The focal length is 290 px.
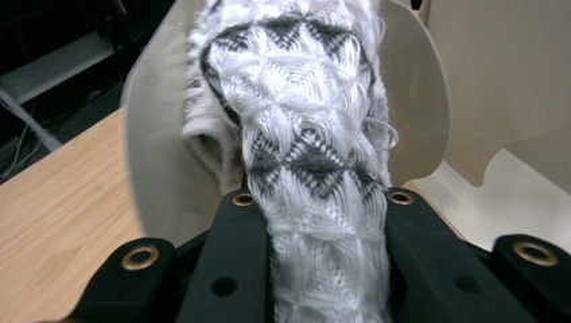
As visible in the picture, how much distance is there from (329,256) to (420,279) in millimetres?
19

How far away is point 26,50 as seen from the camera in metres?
1.423

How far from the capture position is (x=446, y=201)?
0.222m

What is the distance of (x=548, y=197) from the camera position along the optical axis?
0.211 m

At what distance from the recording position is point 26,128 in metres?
1.538

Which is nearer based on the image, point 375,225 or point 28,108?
point 375,225

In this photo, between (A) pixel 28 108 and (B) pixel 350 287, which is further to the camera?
(A) pixel 28 108

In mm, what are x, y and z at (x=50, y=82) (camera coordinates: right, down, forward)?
(-1195, -401, 1477)

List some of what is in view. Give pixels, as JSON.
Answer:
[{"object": "knitted sock", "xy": [306, 141]}]

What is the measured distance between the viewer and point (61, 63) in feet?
4.894

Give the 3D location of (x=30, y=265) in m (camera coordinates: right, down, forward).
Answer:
(-0.216, 0.089, 0.246)

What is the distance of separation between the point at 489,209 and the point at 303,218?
0.206 m

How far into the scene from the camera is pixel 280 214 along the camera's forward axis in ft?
0.226

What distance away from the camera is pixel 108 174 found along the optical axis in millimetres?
314

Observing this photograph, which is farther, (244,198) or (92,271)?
(92,271)

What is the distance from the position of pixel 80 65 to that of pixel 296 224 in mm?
1877

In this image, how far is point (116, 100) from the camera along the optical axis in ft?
5.881

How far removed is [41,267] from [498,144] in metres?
0.406
